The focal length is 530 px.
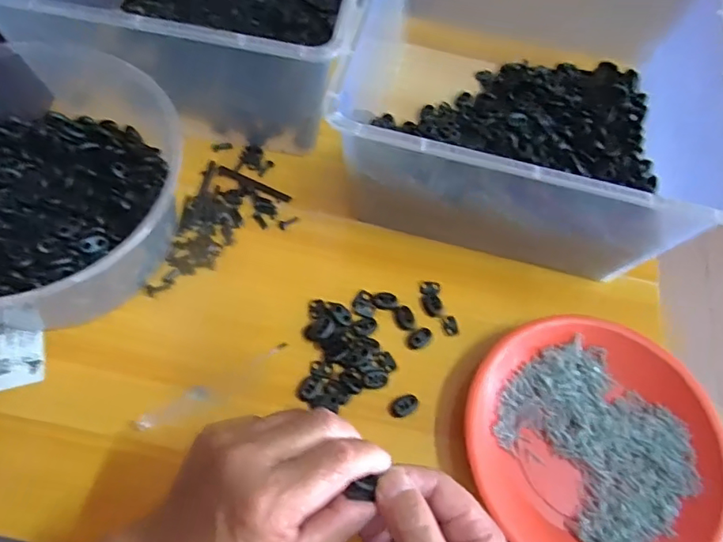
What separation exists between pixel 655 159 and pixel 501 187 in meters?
0.157

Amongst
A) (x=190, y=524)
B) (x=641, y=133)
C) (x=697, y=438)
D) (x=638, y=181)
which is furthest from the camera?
(x=641, y=133)

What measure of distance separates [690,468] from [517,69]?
0.422 m

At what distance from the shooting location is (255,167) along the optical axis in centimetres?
50.5

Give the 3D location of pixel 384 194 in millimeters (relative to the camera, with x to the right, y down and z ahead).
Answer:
(22, -71, 492)

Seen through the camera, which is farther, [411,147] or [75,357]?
[75,357]

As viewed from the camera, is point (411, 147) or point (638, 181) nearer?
point (411, 147)

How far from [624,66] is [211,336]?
50.2 centimetres

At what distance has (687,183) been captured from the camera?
43.3cm

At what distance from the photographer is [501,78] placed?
1.902 feet

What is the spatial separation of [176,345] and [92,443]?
0.295 ft

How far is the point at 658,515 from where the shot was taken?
38.2cm

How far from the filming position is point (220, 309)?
1.450 feet

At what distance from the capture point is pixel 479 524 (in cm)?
29.8

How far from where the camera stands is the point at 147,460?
377 millimetres

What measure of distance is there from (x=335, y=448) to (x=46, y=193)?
0.347 metres

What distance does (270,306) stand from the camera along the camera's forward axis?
443 mm

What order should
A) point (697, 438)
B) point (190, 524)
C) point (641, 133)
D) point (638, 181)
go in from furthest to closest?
1. point (641, 133)
2. point (638, 181)
3. point (697, 438)
4. point (190, 524)

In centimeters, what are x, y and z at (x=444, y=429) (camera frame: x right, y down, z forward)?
(6.4, 12.2, 40.9)

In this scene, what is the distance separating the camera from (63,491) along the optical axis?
14.45 inches

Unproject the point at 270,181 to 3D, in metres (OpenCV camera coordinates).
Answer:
(-0.085, -0.084, 0.498)

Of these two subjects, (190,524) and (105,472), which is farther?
(105,472)

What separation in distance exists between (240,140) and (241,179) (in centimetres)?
4.7
